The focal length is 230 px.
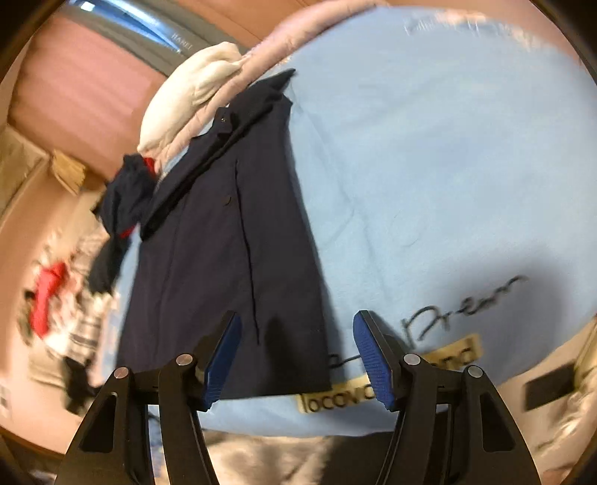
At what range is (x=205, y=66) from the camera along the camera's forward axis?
0.53 meters

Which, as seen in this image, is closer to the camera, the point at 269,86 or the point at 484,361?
the point at 484,361

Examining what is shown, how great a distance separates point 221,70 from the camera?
1.746 feet

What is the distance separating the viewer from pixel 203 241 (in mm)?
241

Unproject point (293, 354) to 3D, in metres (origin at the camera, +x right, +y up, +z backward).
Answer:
(-0.003, -0.060, -0.132)

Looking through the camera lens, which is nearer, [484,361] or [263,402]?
[484,361]

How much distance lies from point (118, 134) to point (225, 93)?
44.53 inches

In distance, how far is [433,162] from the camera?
11.7 centimetres

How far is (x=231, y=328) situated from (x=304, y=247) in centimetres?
7.7

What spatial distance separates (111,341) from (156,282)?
0.39m

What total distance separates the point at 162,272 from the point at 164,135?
66.9 cm

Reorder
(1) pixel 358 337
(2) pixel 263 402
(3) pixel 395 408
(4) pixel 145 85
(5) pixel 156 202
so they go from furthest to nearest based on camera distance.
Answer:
1. (4) pixel 145 85
2. (5) pixel 156 202
3. (2) pixel 263 402
4. (1) pixel 358 337
5. (3) pixel 395 408

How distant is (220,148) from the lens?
34.5 centimetres

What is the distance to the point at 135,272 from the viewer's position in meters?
0.46

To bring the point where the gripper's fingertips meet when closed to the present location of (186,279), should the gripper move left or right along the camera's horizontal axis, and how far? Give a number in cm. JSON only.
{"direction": "left", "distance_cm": 12.4}

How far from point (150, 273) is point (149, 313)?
0.11 metres

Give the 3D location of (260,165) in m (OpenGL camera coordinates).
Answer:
(-0.040, 0.097, -0.236)

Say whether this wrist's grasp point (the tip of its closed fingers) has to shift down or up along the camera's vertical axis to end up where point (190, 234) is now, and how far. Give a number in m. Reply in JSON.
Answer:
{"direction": "up", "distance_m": 0.062}

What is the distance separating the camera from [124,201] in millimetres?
648

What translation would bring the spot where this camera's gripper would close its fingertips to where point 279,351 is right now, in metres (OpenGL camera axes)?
(-0.012, -0.024, -0.008)

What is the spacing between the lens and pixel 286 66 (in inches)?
16.55

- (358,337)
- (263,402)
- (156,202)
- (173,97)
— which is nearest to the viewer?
(358,337)

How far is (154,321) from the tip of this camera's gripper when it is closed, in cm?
24.4

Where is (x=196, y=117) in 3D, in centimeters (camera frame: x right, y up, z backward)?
(-35.6, 48.2, -65.4)

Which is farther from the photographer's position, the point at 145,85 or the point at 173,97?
the point at 145,85

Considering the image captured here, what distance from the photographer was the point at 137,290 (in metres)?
0.38

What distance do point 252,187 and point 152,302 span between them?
0.759 ft
